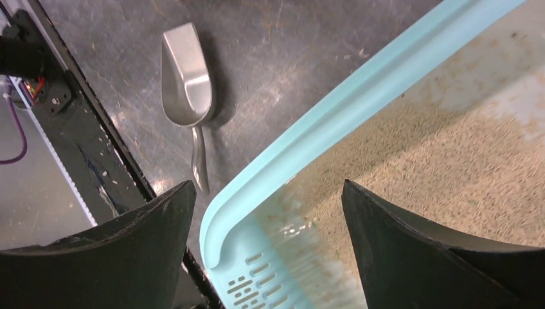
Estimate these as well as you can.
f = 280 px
Give the 3D distance separating the spot at (128, 186) and the spot at (116, 125). Answer in cm.
=> 10.4 centimetres
please estimate depth for the spot at (116, 125)
Answer in cm.
=> 46.4 centimetres
Which is the more faraway one, the spot at (111, 15) or the spot at (455, 71)?
=> the spot at (111, 15)
Report the point-to-point distance between the spot at (278, 289) and the spot at (455, 71). Answer in cm.
=> 31.2 centimetres
Which sits closer to the camera, the spot at (278, 289) or the spot at (376, 94), in this frame?
=> the spot at (376, 94)
